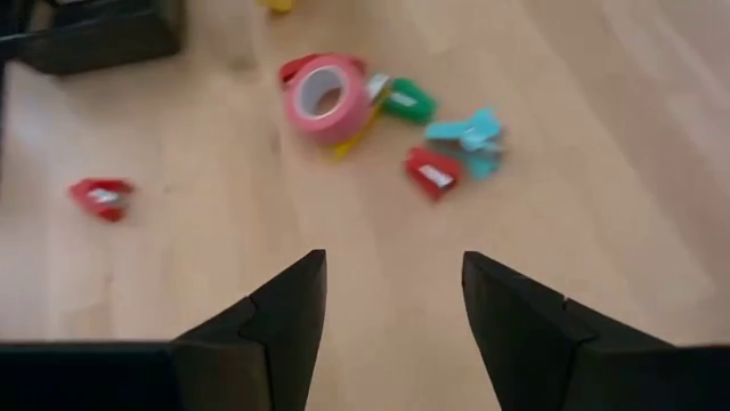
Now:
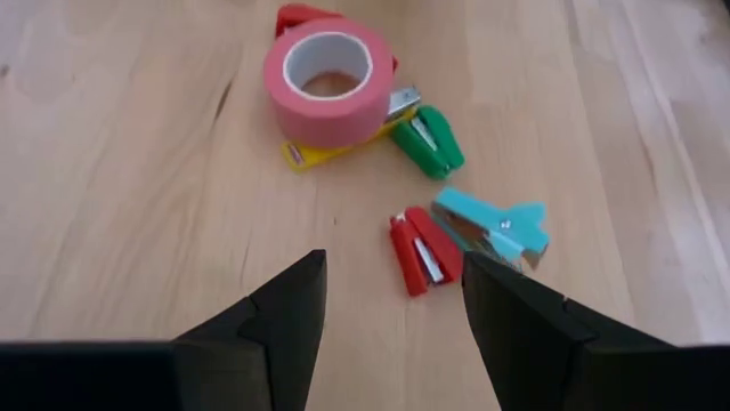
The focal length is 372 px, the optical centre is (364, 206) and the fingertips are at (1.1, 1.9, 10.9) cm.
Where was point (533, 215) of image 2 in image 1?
[486, 114]
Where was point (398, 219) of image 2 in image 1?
[408, 159]
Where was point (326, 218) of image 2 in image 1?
[365, 181]
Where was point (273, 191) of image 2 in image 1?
[329, 182]
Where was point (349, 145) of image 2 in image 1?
[357, 132]
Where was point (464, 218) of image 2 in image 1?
[444, 139]
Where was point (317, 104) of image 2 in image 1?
[325, 118]
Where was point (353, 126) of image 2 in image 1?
[351, 120]
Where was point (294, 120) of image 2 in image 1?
[317, 135]
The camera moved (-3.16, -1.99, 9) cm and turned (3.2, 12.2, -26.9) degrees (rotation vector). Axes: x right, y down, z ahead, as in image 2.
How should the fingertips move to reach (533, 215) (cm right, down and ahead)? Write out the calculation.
Same point in image 1: (486, 114)
Lens distortion: small
Corrected for the turn = (486, 114) rotated by (-3.2, -12.2, 26.9) degrees = (426, 183)
Shift in x = 426 - 533 = -107 px
Pixels from centre = 426 - 364 = 62 px
Depth = (focal length · move right - pixels from centre · move ahead) / shift = (372 · (-3.16) - 62 · 9) / (-107) = (-1175.52 - 558) / (-107) = -1733.52 / (-107) = 16.2 cm
Right of the camera = (x - centre x) · depth / focal length = (533 - 364) · 16.2 / 372 = 7.4 cm
Down from the camera = (y - centre y) · depth / focal length = (215 - 206) · 16.2 / 372 = 0.4 cm
From the fingertips = (right, down, depth) - fingertips = (7.4, 0.4, 16.2) - (1.1, 1.9, 10.9) = (6.3, -1.5, 5.3) cm
Between the fingers? no
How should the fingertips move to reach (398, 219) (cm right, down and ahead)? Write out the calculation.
Same point in image 1: (408, 159)
Lens distortion: small
Corrected for the turn = (408, 159) rotated by (-3.2, -12.2, 26.9) degrees = (343, 186)
Shift in x = 343 - 398 = -55 px
Pixels from centre = 343 - 364 = -21 px
Depth = (focal length · move right - pixels from centre · move ahead) / shift = (372 · (-3.16) - (-21) · 9) / (-55) = (-1175.52 - (-189)) / (-55) = -986.52 / (-55) = 17.9 cm
Right of the camera = (x - centre x) · depth / focal length = (398 - 364) · 17.9 / 372 = 1.6 cm
Down from the camera = (y - centre y) · depth / focal length = (219 - 206) · 17.9 / 372 = 0.6 cm
From the fingertips = (right, down, depth) - fingertips = (1.6, 0.6, 17.9) - (1.1, 1.9, 10.9) = (0.5, -1.3, 7.0) cm
Between the fingers? no
